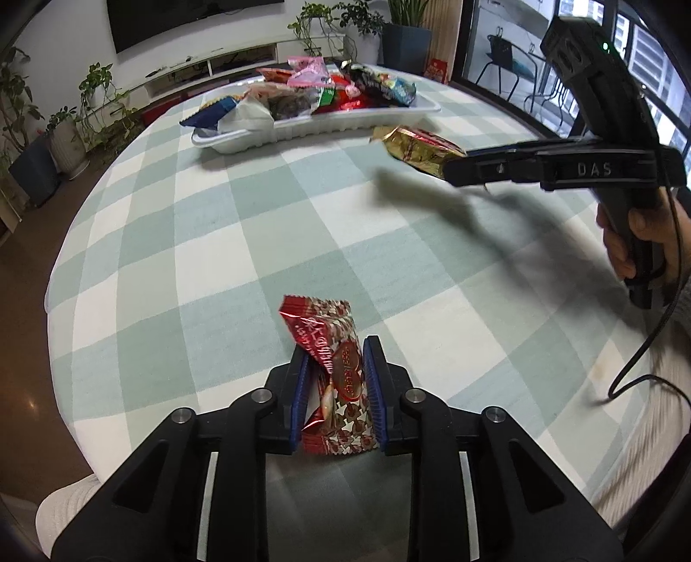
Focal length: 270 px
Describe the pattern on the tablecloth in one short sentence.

The tablecloth has a green and white checked pattern.

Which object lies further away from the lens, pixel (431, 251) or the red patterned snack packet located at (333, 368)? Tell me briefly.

Pixel (431, 251) sits farther back.

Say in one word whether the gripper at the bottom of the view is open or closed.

Open

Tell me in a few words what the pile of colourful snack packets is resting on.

A white tray

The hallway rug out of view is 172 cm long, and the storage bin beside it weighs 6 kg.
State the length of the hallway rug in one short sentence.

The hallway rug is 172 cm long.

